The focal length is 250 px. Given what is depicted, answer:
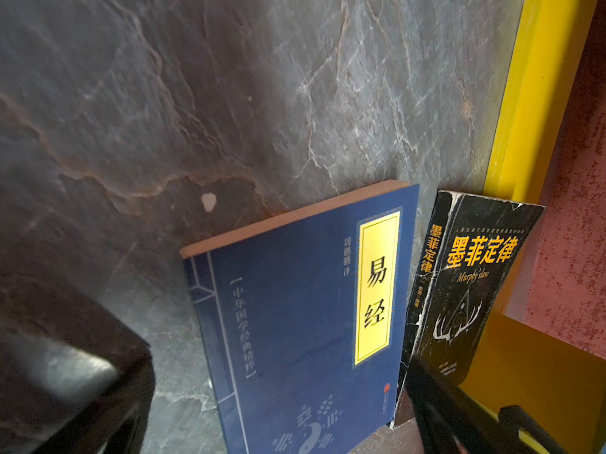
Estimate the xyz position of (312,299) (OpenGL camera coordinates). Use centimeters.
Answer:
(0.4, -3.4, -12.9)

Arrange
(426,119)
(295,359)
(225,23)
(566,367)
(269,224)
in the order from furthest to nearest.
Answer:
(566,367) → (426,119) → (295,359) → (269,224) → (225,23)

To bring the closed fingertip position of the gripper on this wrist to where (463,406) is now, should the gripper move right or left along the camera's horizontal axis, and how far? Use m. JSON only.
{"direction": "right", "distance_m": 0.052}

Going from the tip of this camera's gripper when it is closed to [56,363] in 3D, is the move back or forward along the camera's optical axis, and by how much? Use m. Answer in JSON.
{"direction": "back", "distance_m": 0.021}

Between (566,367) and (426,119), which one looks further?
(566,367)

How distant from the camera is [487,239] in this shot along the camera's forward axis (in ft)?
0.822

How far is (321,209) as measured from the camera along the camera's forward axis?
12.1cm

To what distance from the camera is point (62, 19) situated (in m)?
0.056

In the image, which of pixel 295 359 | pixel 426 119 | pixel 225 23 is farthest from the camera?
pixel 426 119

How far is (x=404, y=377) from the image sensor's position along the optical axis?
23.8cm

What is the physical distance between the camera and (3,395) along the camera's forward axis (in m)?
0.066

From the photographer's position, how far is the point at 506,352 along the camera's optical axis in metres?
0.397

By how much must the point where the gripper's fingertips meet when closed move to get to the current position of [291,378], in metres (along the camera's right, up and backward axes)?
(0.003, -0.024, -0.041)

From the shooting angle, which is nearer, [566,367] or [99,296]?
[99,296]

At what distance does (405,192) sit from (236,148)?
98 millimetres

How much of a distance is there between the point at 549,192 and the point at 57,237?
2.336ft

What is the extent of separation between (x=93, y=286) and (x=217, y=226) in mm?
43

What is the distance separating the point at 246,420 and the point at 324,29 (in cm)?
16.8

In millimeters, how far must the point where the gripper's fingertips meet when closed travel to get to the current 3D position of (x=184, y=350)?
40

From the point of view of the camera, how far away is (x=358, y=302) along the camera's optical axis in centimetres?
15.3

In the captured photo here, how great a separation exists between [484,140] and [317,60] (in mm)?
212

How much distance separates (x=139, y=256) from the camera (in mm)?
81

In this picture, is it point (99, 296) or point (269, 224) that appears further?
point (269, 224)

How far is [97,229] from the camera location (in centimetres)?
7.1

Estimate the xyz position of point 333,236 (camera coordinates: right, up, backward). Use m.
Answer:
(0.014, -0.004, -0.125)

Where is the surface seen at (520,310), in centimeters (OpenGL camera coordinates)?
(53.4, -19.2, -68.7)

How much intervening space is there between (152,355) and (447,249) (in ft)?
0.708
